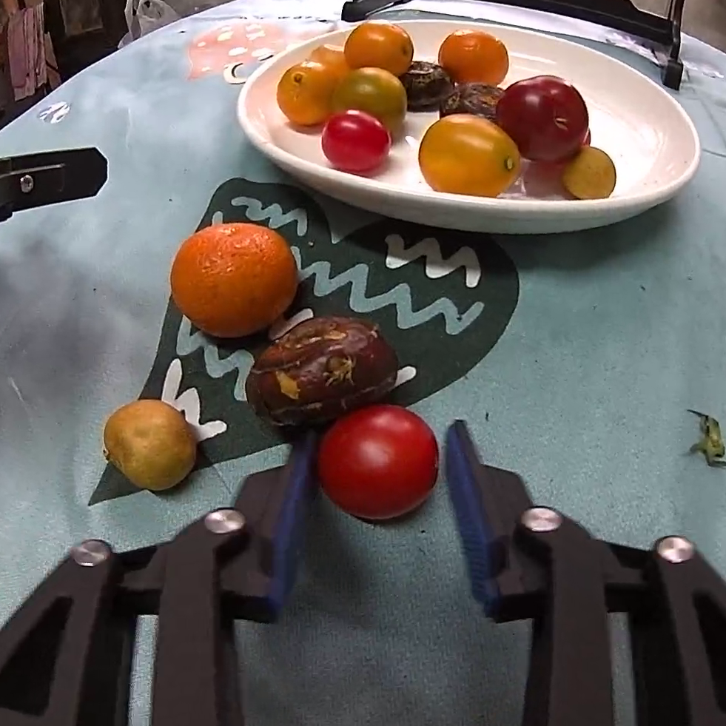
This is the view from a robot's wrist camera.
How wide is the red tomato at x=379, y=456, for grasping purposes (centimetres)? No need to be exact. 3 cm
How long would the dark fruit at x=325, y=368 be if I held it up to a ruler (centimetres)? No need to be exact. 4 cm
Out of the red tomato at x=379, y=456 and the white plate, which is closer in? The red tomato
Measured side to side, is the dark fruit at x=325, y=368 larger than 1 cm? Yep
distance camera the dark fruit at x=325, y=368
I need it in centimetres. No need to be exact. 11 cm
